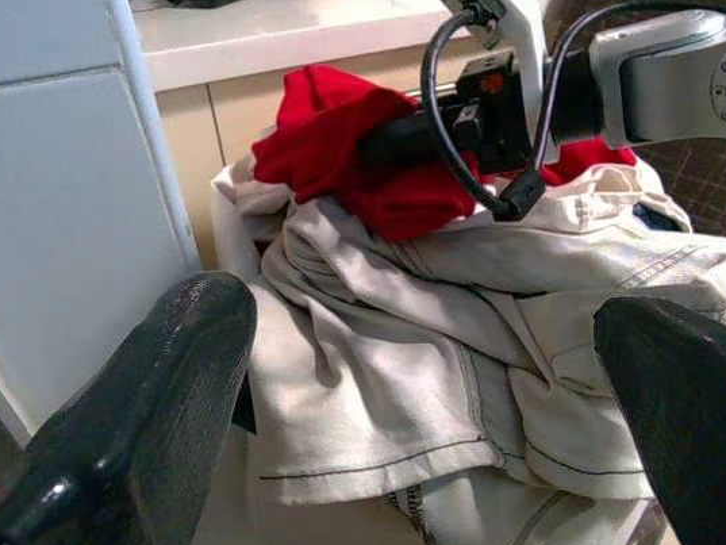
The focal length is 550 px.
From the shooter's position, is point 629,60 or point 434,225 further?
point 434,225

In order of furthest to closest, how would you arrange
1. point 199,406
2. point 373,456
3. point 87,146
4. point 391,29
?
point 391,29 → point 87,146 → point 373,456 → point 199,406

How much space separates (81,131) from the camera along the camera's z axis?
0.29m

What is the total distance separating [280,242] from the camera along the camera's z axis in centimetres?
34.5

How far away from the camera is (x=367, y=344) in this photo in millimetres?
274

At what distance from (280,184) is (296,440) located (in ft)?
0.61

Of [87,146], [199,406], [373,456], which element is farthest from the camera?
[87,146]

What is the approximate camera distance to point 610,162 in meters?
0.37

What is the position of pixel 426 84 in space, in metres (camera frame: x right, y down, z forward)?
(0.027, -0.079, 0.228)

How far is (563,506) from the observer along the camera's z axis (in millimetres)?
285

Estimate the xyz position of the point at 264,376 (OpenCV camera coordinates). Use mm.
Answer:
(-48, 50, 269)

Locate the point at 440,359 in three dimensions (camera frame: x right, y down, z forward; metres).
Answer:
(0.037, 0.042, 0.266)

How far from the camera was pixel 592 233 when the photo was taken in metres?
0.29

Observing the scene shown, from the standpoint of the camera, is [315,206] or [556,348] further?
[315,206]

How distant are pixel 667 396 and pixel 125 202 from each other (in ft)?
1.03

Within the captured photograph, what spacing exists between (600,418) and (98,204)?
293mm

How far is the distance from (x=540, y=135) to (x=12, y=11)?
0.24 m

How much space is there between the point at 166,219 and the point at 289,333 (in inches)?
4.92

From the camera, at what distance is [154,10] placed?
65.7cm

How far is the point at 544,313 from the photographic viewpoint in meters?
0.27

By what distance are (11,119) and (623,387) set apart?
298 millimetres

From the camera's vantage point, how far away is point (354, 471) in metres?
0.24
